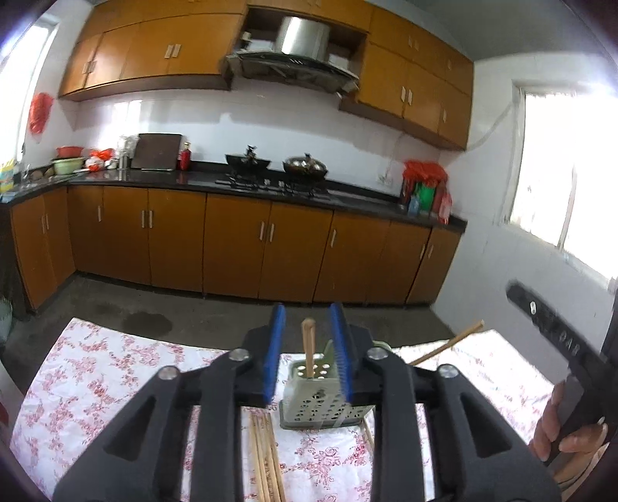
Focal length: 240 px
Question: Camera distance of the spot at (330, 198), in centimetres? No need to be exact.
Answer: About 154 centimetres.

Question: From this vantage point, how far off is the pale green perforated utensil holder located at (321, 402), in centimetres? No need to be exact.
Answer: Roughly 25 centimetres from the viewpoint.

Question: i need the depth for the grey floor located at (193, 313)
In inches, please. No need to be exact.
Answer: Close to 53 inches.

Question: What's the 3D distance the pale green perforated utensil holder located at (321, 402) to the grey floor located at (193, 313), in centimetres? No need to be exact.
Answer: ~133 centimetres

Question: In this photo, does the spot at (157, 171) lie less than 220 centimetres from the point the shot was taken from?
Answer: yes

